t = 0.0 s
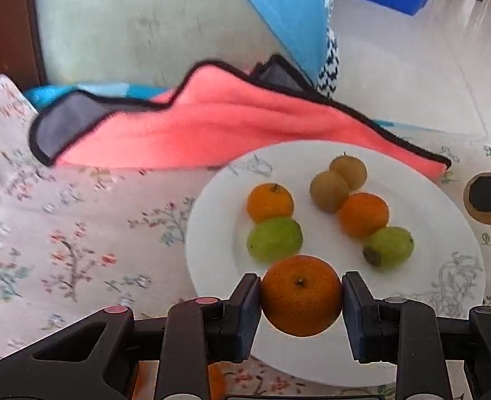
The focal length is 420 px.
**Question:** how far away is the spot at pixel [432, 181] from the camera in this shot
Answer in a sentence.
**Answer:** It's about 34.3 cm away.

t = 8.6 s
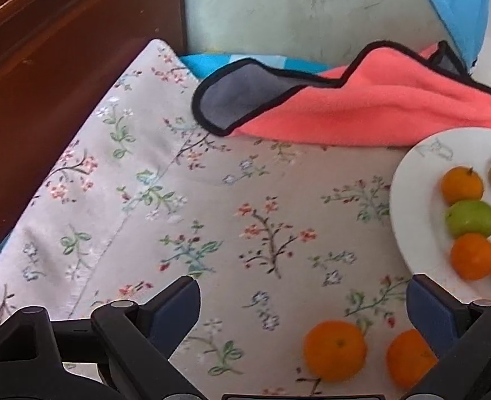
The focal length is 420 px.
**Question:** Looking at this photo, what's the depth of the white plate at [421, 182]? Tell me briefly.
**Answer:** 28.0 cm or so.

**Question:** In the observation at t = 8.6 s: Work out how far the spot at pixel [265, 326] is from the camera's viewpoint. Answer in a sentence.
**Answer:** It's 22.8 cm away.

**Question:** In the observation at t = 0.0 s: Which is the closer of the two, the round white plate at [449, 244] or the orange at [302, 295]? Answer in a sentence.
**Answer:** The orange is the nearer one.

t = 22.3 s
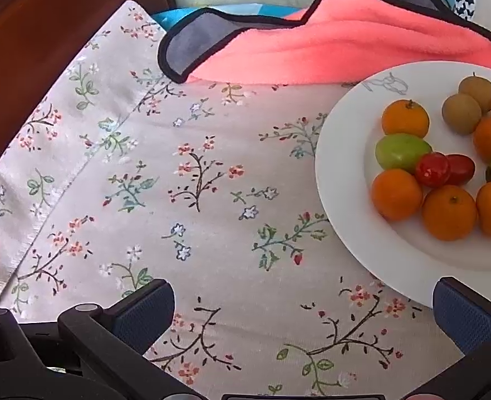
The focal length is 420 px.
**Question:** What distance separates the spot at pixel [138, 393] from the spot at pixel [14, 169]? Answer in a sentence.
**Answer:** That's roughly 27.2 cm.

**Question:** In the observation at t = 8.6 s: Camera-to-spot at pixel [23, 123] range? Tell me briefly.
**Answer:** Maybe 23.6 cm.

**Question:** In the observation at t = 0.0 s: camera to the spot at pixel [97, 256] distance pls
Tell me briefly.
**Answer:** Roughly 26.5 cm from the viewpoint.

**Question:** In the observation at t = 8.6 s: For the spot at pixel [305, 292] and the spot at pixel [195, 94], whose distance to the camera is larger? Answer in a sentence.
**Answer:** The spot at pixel [195, 94] is the more distant one.

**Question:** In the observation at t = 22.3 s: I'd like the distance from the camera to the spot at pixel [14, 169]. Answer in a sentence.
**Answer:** The spot at pixel [14, 169] sits about 28.1 cm away.

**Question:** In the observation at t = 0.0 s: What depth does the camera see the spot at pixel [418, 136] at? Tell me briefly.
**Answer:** About 38.8 cm from the camera.

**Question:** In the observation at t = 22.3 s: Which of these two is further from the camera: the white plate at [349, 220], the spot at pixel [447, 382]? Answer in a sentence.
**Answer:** I think the white plate at [349, 220].

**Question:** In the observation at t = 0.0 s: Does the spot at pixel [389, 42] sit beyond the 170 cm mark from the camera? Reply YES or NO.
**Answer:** NO

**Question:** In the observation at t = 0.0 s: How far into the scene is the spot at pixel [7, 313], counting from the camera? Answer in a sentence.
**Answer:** It's about 22.7 cm away.

